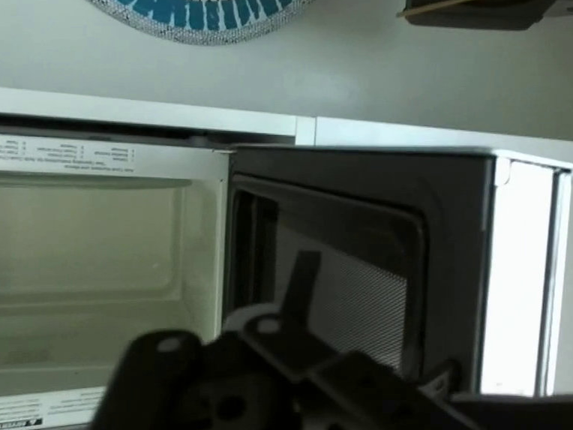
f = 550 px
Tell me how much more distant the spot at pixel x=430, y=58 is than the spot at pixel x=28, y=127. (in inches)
Approx. 18.6 in
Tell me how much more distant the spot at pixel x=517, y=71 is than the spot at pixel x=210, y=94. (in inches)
Approx. 6.8 in
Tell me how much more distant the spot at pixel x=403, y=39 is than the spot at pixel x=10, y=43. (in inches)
Approx. 7.0 in
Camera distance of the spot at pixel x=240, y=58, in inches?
Approx. 34.4 in
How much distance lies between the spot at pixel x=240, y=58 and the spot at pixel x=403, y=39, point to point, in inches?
Approx. 11.7 in
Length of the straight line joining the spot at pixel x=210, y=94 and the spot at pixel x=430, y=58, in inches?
Approx. 16.0 in
